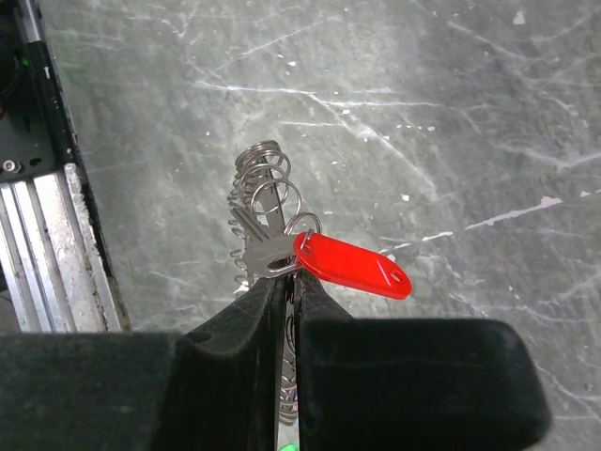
<question>How far is the surface at [391, 383] from me, looking through this camera?
[a] 6.3 centimeters
[b] 3.6 centimeters
[c] 11.0 centimeters</question>
<answer>[b] 3.6 centimeters</answer>
<question>Is the surface at [154, 86] in excess of 60 centimeters from the lens?
[a] No
[b] Yes</question>
<answer>[a] No</answer>
<question>What's the range from the camera to the surface at [406, 172]?
[a] 35.2 centimeters
[b] 72.8 centimeters</question>
<answer>[a] 35.2 centimeters</answer>
<question>Please compute the straight-line distance between the surface at [576, 37] and the surface at [154, 86].
[a] 139.9 centimeters
[b] 40.6 centimeters
[c] 75.4 centimeters</question>
<answer>[b] 40.6 centimeters</answer>
<question>the camera and the surface at [22, 146] more than 20 centimeters apart?
[a] No
[b] Yes</question>
<answer>[b] Yes</answer>
